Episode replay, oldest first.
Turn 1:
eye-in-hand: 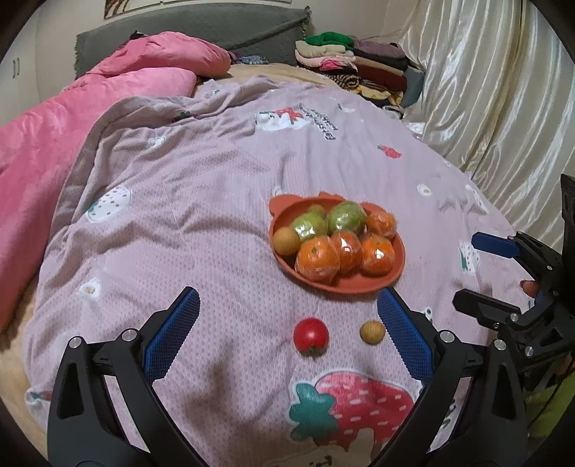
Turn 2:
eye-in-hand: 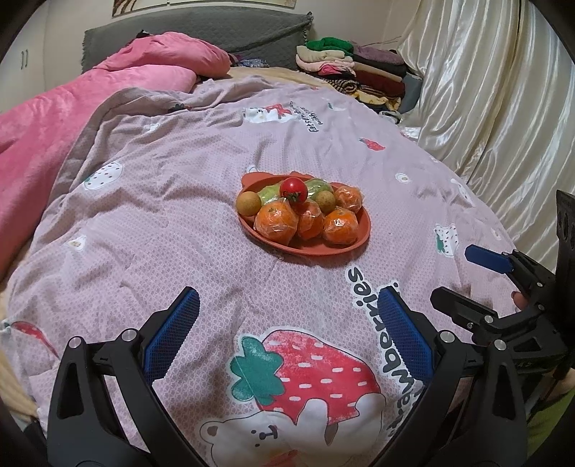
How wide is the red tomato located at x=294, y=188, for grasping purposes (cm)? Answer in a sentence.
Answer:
Width-wise, the red tomato located at x=294, y=188 comes in at 2.9 cm.
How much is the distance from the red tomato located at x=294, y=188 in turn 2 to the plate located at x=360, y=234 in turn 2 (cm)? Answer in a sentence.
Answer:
The straight-line distance between the red tomato located at x=294, y=188 in turn 2 and the plate located at x=360, y=234 in turn 2 is 9.6 cm.
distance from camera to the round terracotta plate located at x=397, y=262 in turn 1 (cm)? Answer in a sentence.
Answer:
The distance from the camera to the round terracotta plate located at x=397, y=262 in turn 1 is 22.5 cm.
